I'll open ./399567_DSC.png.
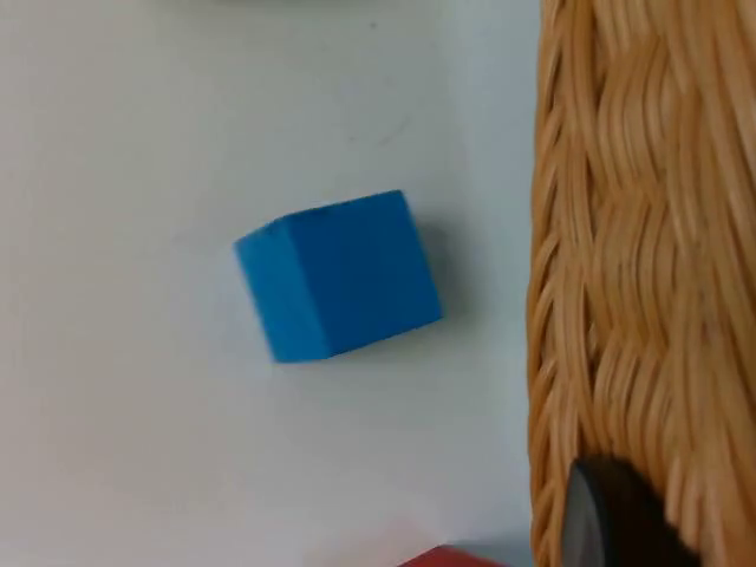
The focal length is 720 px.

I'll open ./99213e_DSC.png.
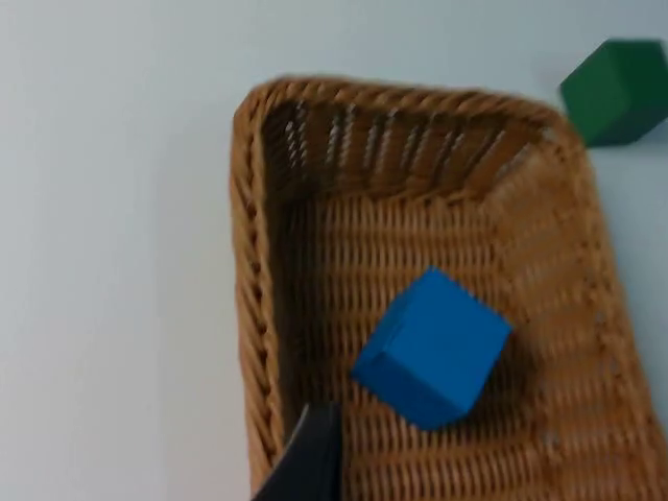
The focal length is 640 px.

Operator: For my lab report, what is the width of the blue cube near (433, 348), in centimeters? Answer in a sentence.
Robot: Measured across, the blue cube near (433, 348) comes to 6.3 cm.
